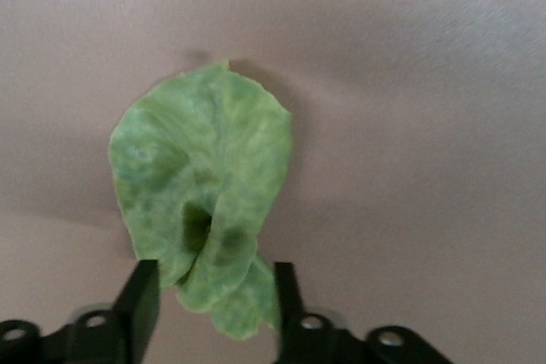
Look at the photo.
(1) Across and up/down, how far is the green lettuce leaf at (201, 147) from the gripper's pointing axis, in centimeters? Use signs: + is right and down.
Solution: -0.6, -5.5
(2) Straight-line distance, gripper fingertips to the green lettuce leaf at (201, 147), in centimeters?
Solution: 5.9
